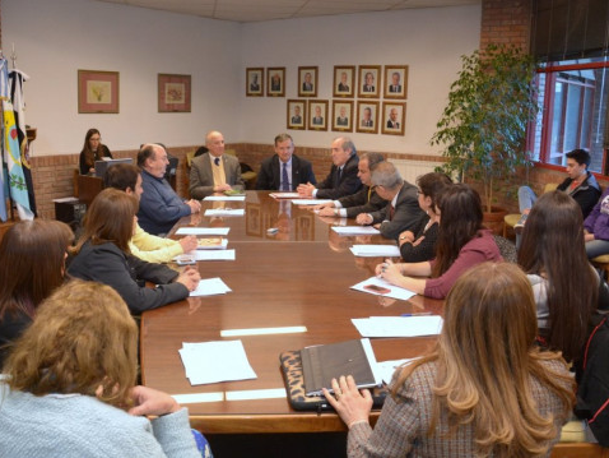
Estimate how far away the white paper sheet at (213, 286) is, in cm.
297.9
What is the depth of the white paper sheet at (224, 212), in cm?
503.1
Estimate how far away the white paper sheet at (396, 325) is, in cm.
248.6
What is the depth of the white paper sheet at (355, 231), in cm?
442.6
